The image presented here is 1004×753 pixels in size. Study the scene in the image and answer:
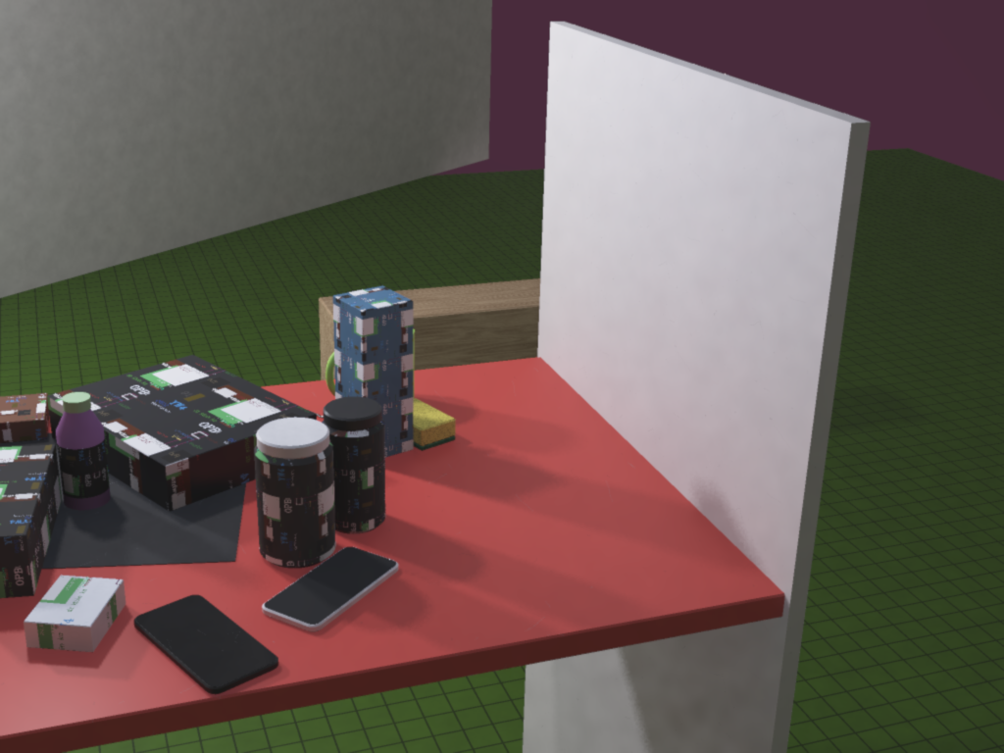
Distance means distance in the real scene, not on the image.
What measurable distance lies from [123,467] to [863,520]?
207.6cm

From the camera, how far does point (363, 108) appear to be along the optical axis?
5.750 meters

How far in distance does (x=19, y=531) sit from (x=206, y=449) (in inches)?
10.21

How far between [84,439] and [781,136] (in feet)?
2.674

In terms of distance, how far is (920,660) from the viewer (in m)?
2.561

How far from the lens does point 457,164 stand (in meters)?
6.429

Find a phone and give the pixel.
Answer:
[206, 643]

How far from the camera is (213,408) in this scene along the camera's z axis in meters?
1.587

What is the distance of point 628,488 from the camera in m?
1.544

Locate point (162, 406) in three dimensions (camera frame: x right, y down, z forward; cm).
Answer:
(-41.9, 3.7, 158.8)

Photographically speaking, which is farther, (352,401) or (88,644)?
(352,401)

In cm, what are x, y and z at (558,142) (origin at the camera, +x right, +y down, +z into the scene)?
(7.8, -32.5, 178.5)

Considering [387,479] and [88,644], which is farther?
[387,479]

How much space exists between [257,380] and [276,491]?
8.348ft

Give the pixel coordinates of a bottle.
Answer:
(82,455)

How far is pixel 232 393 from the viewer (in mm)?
1631

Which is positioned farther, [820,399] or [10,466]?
[10,466]

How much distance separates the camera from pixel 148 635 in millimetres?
1222

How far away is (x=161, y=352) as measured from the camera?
157.59 inches
